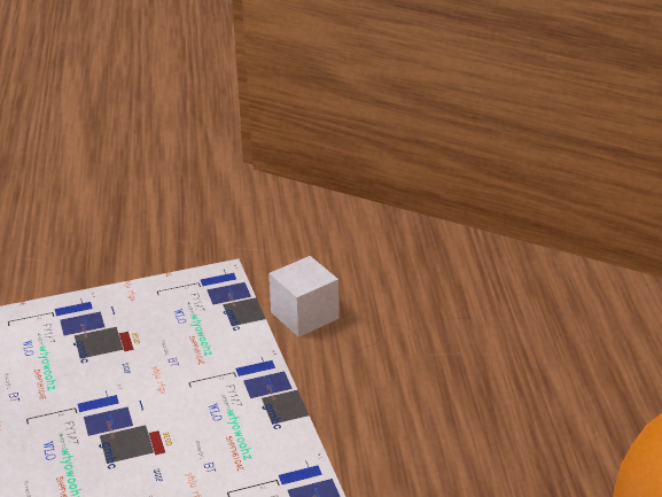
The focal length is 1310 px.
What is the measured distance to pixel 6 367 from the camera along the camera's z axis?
512 millimetres

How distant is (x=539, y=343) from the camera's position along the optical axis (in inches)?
20.34

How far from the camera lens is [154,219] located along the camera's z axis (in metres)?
0.593

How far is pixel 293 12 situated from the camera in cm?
56.6

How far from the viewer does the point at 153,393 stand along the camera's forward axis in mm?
498

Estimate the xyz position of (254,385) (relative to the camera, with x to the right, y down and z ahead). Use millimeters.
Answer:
(-29, 52, 500)

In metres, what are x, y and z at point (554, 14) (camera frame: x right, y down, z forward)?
(0.088, -0.092, 0.508)

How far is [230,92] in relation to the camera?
689mm

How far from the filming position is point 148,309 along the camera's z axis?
0.540 meters

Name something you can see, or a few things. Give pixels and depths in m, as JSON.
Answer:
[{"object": "cube", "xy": [304, 295], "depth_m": 0.514}]

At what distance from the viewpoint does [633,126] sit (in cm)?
51.8

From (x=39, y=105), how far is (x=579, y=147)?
0.294 meters
